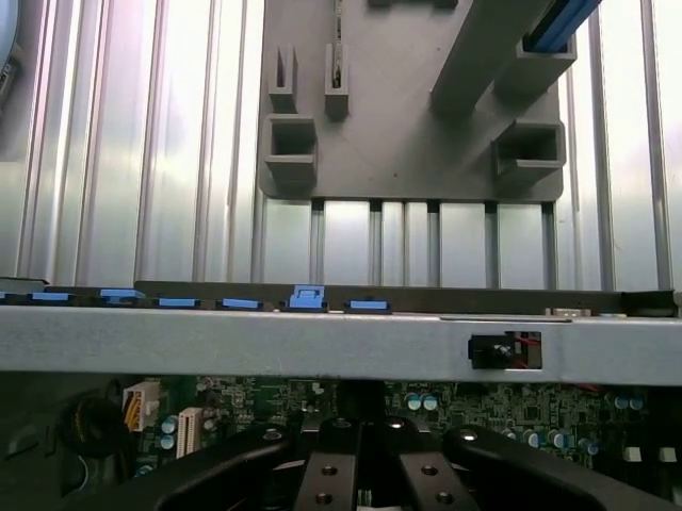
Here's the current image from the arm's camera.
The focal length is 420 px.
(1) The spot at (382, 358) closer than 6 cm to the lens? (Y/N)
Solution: N
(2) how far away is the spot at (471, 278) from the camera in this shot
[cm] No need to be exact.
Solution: 28
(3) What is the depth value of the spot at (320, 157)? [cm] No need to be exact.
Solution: 29
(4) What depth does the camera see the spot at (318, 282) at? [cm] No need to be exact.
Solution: 28
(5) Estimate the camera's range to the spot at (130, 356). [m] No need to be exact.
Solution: 0.11
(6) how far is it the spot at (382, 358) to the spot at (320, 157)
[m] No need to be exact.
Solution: 0.20
